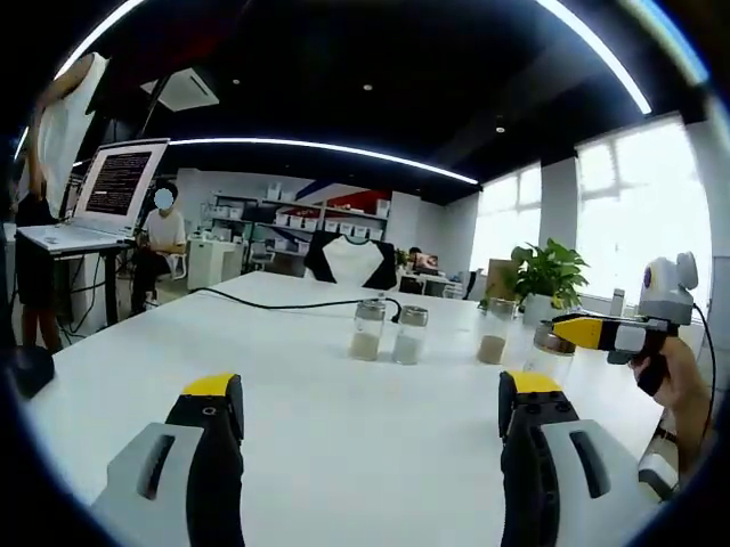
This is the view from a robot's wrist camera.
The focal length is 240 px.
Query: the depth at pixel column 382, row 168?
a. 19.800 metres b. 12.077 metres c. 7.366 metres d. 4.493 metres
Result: d
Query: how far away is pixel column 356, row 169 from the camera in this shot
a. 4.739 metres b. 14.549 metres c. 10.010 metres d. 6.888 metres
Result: a
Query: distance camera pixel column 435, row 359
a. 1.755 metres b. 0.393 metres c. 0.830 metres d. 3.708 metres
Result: b
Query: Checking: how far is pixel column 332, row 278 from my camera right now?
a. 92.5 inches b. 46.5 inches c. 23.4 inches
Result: b
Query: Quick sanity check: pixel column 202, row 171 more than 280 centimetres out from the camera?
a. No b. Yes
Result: b
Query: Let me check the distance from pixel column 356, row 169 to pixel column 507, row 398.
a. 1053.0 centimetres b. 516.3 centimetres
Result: b
